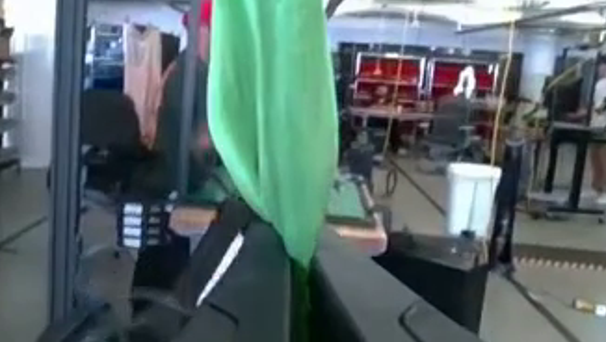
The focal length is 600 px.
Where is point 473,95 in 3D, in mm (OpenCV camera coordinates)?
(1438, -653, 5411)

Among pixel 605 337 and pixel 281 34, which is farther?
pixel 605 337

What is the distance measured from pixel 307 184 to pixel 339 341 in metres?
0.028

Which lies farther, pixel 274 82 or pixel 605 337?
pixel 605 337

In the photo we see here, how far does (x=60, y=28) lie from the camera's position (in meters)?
0.817

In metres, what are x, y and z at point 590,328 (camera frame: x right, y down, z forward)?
(1.550, 0.857, 3.537)

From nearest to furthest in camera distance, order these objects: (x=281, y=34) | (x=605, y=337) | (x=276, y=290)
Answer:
(x=276, y=290), (x=281, y=34), (x=605, y=337)

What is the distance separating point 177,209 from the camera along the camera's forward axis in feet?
7.871

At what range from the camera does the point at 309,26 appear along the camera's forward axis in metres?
0.100

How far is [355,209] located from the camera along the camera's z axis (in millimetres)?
2470

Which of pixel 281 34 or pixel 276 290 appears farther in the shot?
pixel 281 34

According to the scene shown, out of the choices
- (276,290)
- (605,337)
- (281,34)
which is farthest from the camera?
(605,337)

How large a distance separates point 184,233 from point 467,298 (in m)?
1.342

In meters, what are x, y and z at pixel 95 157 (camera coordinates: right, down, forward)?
(-0.893, -0.060, 2.501)

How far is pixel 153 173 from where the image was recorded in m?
2.569

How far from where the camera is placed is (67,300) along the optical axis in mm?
871

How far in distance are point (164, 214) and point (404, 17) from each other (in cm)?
355.7

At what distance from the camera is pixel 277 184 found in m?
0.097

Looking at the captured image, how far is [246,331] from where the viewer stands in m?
0.067

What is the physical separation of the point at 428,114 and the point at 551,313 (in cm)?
223.5

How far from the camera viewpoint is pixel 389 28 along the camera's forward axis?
5.342 meters

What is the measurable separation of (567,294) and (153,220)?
8.914 ft

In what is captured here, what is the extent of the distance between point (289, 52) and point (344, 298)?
42 mm
